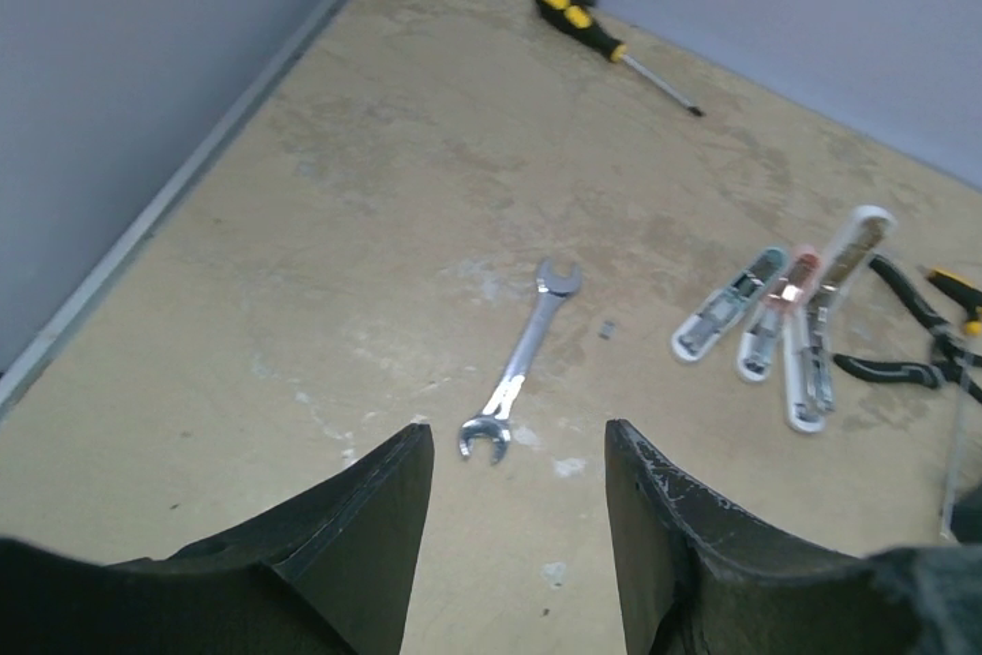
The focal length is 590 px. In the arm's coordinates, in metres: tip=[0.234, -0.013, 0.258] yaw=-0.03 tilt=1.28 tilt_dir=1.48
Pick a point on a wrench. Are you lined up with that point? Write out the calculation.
Wrench: at (559, 287)
Spot straight below the gripper: (446, 537)
Gap right in the image ≈ 0.070 m
Gap up in the image ≈ 0.185 m
Image right, in the arm's axes = (cos(yaw), sin(yaw)) = (cos(-0.03), sin(-0.03)) = (1.000, -0.030)
Image up, in the arm's axes = (-sin(yaw), cos(yaw)) = (0.030, 1.000)
Move = gap right · image right + gap up · image up = 0.070 · (1.000, -0.030) + 0.185 · (0.030, 1.000) = (0.076, 0.183) m
New position = tip + move = (0.234, -0.013) + (0.076, 0.183) = (0.310, 0.170) m
Distance to move = √(0.076² + 0.183²) = 0.198 m
Lined up (within 0.02 m)? 0.198 ≥ 0.02, so no
